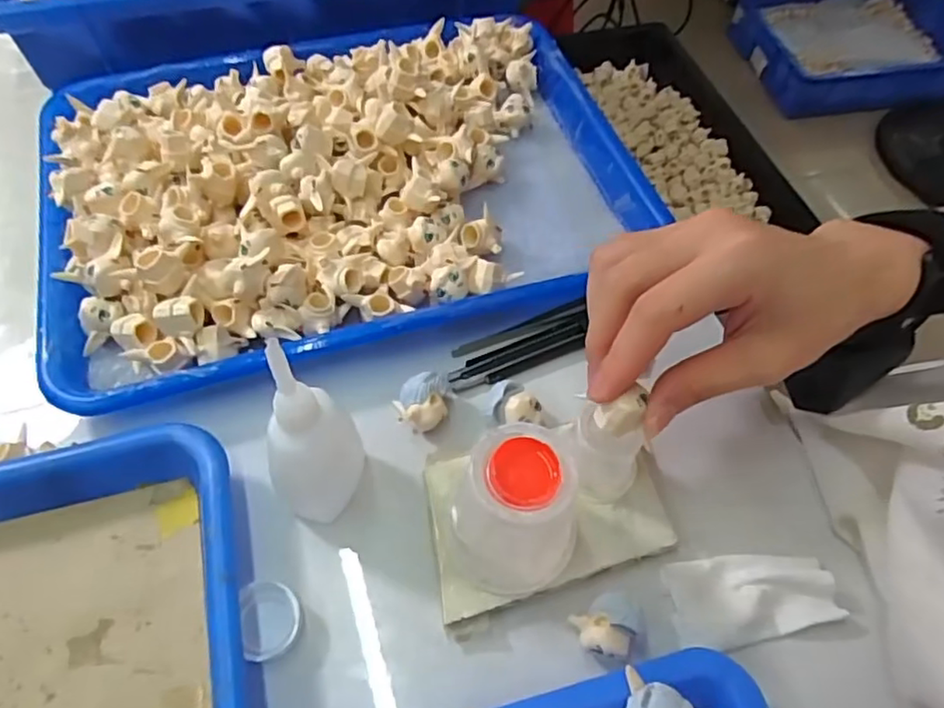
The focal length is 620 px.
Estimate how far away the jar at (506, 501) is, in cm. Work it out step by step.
Edges: (514, 425), (514, 598)
Actual size ≈ 6.9 cm
Size in the image = 598 - 425 = 173 px
Distance from the camera = focal length * actual size / size in the image = 620 * 6.9 / 173 = 24.7 cm
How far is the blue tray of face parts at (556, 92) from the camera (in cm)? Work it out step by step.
Edges: (35, 339), (669, 211)
Actual size ≈ 37.6 cm
Size in the image = sqrt((669 - 35)^2 + (339 - 211)^2) = 647 px
Distance from the camera = focal length * actual size / size in the image = 620 * 37.6 / 647 = 36.0 cm
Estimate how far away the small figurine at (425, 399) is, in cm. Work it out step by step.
Edges: (422, 372), (422, 434)
Actual size ≈ 3.0 cm
Size in the image = 434 - 372 = 62 px
Distance from the camera = focal length * actual size / size in the image = 620 * 3.0 / 62 = 30.0 cm
